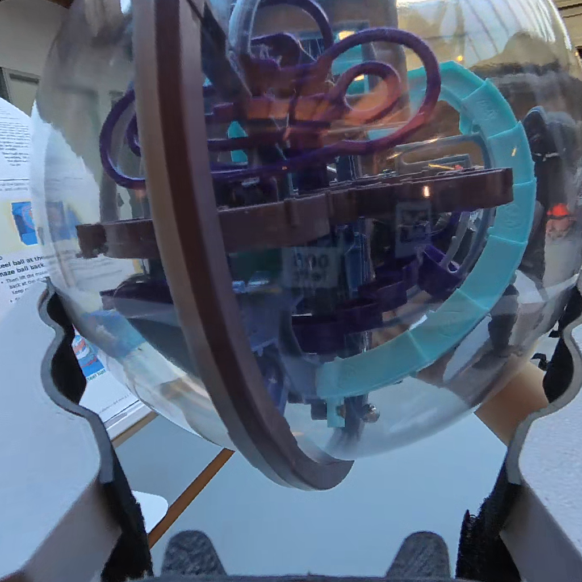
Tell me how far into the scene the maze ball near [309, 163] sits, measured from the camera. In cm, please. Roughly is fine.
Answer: 8 cm.
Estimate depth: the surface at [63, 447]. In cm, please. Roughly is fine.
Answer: 8 cm.
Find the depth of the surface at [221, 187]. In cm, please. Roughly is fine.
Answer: 8 cm.
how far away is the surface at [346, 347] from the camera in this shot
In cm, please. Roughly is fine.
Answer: 9 cm.
